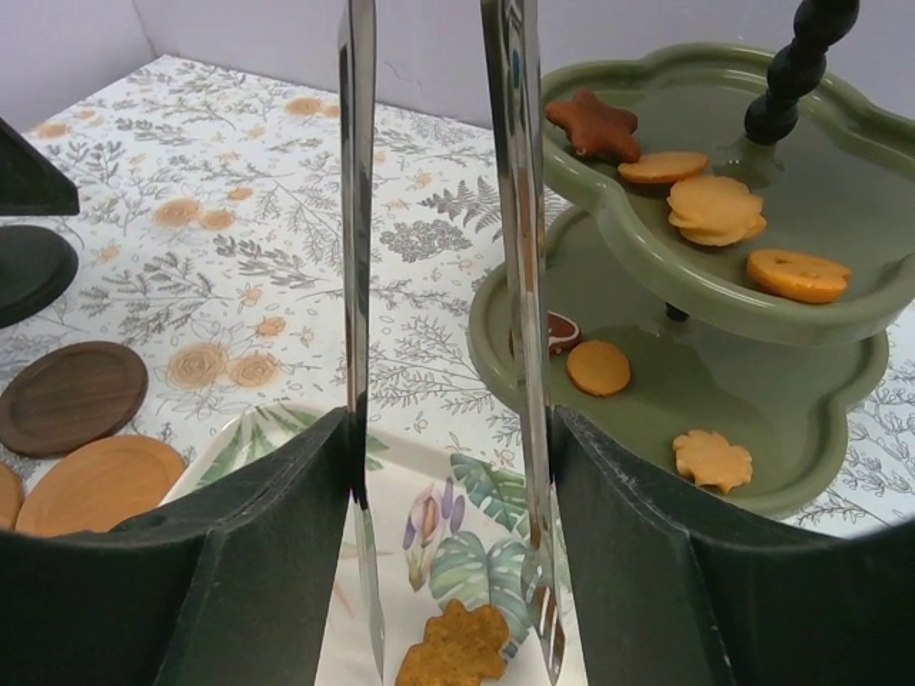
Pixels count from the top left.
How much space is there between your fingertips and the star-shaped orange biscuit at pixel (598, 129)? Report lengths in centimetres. 19.0
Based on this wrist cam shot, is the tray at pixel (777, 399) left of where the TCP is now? nope
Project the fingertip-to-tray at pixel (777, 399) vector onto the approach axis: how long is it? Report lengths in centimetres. 12.4
